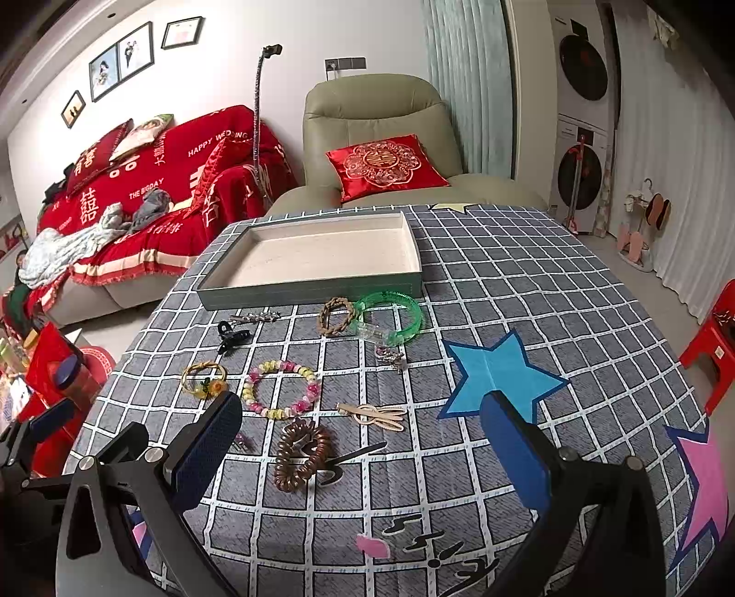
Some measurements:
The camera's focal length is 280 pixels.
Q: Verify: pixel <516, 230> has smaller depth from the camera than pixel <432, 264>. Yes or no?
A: No.
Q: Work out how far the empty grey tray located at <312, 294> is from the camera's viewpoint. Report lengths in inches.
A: 13.0 inches.
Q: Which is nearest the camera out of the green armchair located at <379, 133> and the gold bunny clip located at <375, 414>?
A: The gold bunny clip.
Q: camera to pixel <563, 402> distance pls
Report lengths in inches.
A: 7.8 inches.
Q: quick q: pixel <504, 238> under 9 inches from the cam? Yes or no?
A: No.
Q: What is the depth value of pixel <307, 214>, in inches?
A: 23.3 inches.
